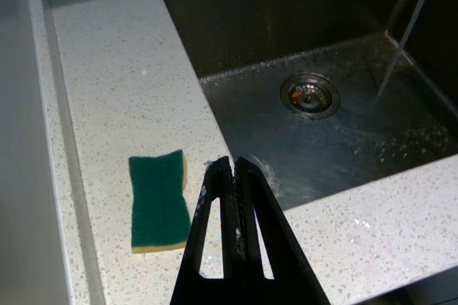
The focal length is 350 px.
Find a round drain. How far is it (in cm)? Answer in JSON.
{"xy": [309, 94], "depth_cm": 70.6}
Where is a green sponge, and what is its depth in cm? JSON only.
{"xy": [160, 219], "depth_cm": 32.8}
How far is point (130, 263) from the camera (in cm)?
31.8
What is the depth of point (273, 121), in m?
0.673
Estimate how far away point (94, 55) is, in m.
0.441
